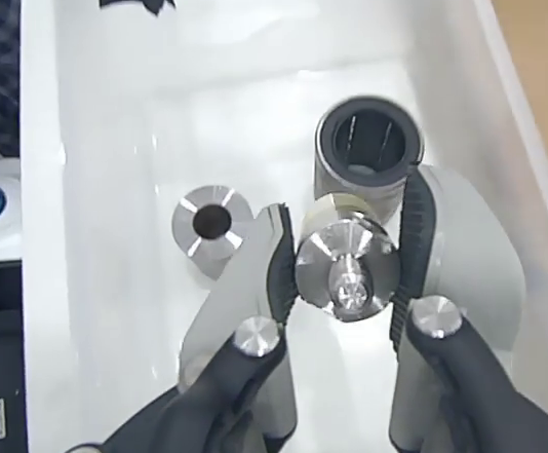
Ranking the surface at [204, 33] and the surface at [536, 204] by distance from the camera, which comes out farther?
The surface at [204, 33]
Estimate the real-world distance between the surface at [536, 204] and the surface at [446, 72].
0.10 meters
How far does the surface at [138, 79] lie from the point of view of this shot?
0.31 meters
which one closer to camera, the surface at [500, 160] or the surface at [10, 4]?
The surface at [500, 160]
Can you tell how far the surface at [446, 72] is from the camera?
0.26 meters
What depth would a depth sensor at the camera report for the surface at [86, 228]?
0.23 meters
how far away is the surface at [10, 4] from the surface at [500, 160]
0.48 meters
